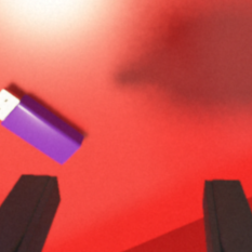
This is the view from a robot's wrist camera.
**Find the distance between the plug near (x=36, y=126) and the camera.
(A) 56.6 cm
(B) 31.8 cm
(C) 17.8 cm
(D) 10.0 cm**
C

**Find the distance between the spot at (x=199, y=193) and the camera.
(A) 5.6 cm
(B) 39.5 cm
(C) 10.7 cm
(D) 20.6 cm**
D

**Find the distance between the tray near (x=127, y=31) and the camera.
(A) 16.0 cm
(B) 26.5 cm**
A

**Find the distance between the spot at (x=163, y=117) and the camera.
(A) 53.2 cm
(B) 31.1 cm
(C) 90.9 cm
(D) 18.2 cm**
D

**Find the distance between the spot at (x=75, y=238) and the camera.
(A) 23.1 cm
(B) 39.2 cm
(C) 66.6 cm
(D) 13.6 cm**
A

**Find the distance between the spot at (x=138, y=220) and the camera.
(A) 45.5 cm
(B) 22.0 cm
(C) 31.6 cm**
B

